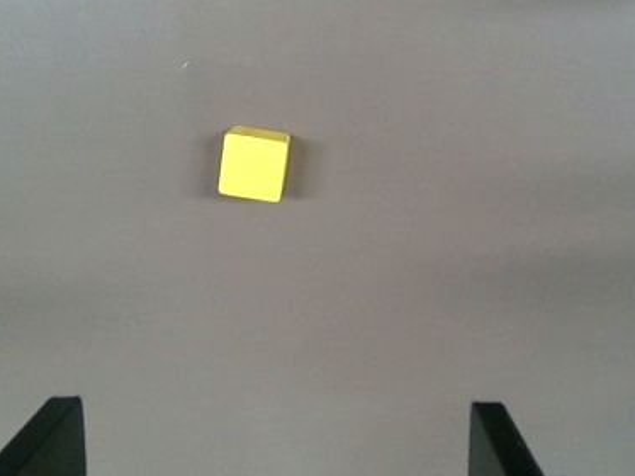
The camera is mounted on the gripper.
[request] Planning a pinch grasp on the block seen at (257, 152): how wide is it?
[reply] 2.0in
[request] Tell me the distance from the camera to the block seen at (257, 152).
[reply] 20.4in
